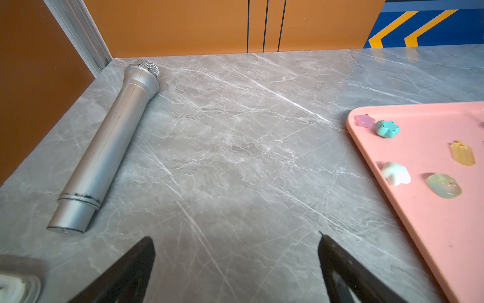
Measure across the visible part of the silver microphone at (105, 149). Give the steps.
Actual span ~ 22.0 cm
Edge pixels: (63, 232), (151, 62)
Apparent span = sqrt((151 - 63)**2 + (232 - 62)**2) = 191 px
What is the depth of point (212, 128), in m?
0.230
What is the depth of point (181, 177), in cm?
18.5
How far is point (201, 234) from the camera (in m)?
0.150
